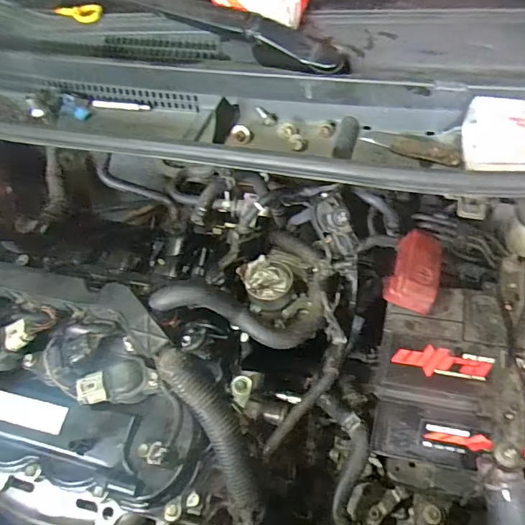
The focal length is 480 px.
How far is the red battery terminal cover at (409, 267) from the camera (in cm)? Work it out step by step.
Edge pixels: (429, 233), (404, 309)
Physical size ≈ 7.6 cm
Size in the image = √((429 - 404)² + (309 - 233)²) = 80 px
Distance = focal length × physical size / size in the image = 480 × 7.6 / 80 = 45.6 cm
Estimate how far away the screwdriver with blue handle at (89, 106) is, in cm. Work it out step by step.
Edge pixels: (60, 99), (150, 110)
Physical size ≈ 10.7 cm
Size in the image = √((150 - 60)² + (110 - 99)²) = 91 px
Distance = focal length × physical size / size in the image = 480 × 10.7 / 91 = 56.4 cm
